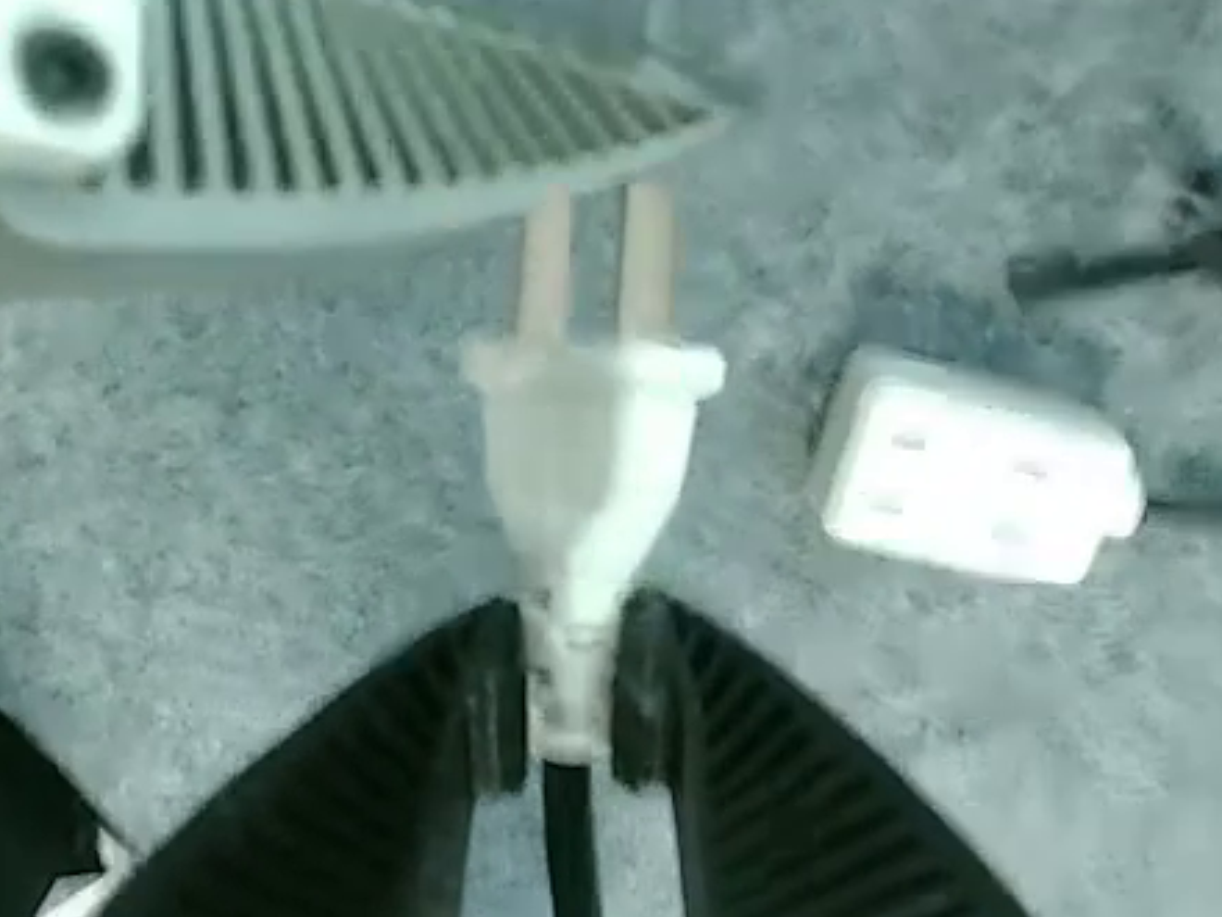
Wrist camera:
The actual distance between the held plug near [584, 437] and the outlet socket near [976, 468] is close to ten centimetres.
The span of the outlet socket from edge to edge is three centimetres.
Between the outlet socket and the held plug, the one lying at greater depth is the outlet socket.
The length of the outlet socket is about six centimetres.
